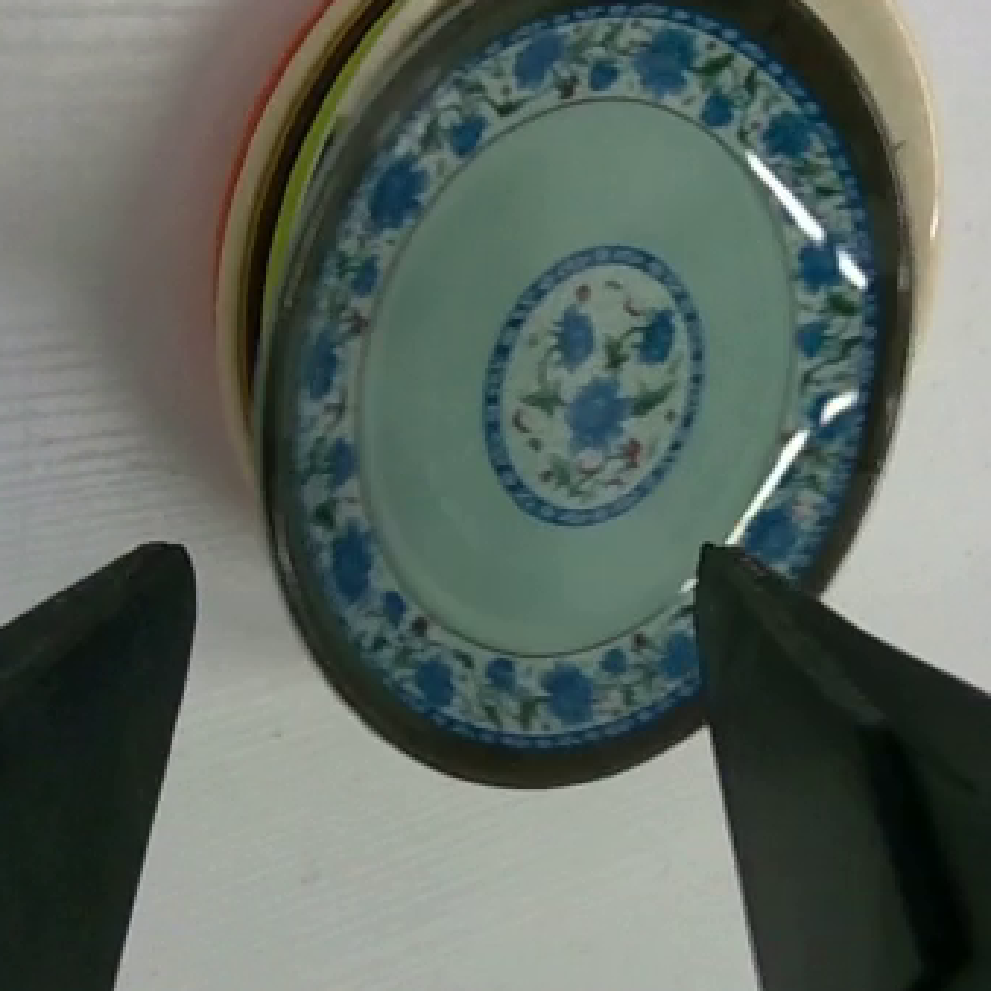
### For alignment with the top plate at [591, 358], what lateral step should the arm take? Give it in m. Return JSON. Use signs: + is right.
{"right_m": 0.026}

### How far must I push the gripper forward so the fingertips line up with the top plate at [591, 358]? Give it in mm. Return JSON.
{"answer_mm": 63}

